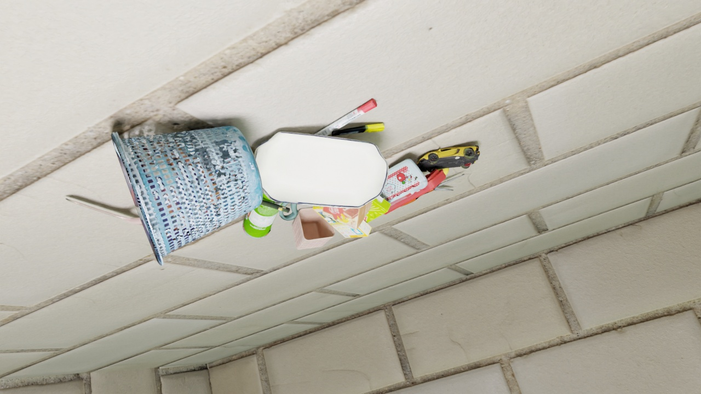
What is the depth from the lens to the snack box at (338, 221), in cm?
129.4
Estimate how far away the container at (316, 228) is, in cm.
137.0
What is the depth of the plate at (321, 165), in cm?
99.2
